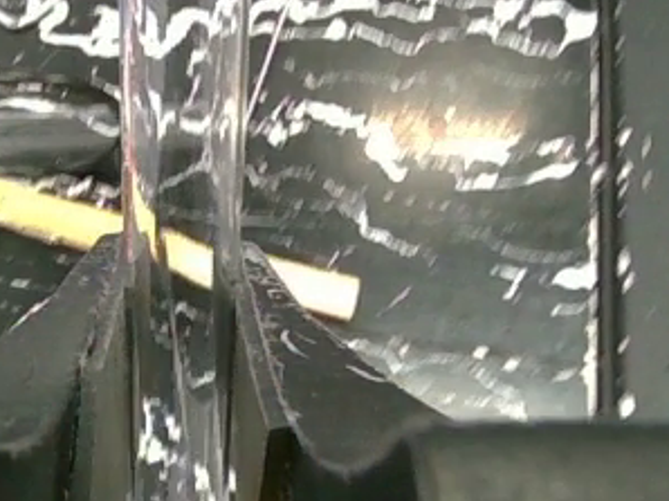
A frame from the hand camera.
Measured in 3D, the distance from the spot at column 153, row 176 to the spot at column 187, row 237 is 0.3 inches.
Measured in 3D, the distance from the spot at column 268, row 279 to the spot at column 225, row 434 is 0.9 inches.
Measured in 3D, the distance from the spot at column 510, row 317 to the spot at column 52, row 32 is 8.8 inches.
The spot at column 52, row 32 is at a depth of 14.5 inches.
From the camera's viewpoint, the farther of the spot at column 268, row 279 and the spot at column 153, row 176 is the spot at column 268, row 279.
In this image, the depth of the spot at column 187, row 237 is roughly 4.2 inches.
